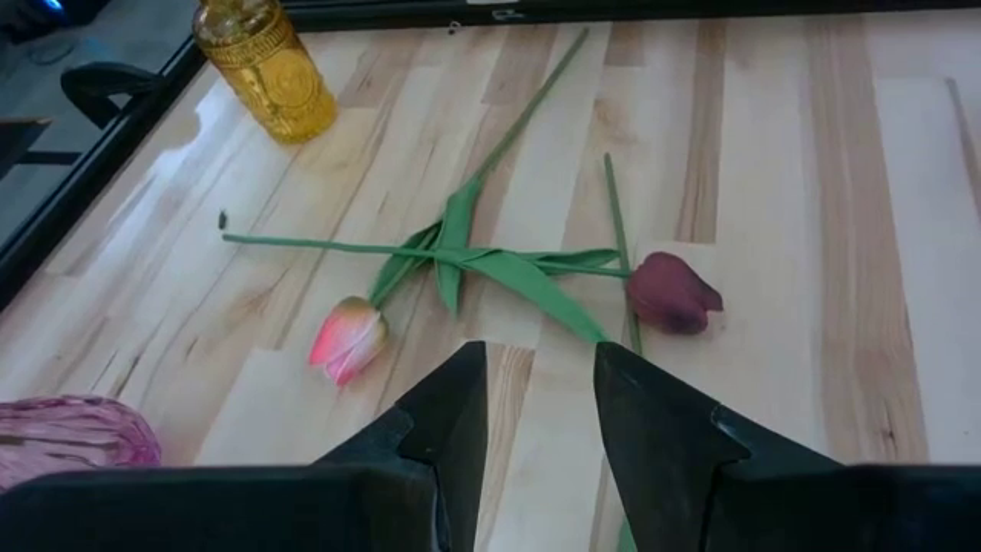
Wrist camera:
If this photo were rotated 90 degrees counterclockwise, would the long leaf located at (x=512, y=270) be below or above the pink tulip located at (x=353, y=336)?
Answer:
above
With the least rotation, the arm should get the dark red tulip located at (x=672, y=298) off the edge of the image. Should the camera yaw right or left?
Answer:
left
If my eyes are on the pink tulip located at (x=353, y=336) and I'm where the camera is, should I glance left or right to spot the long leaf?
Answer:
right
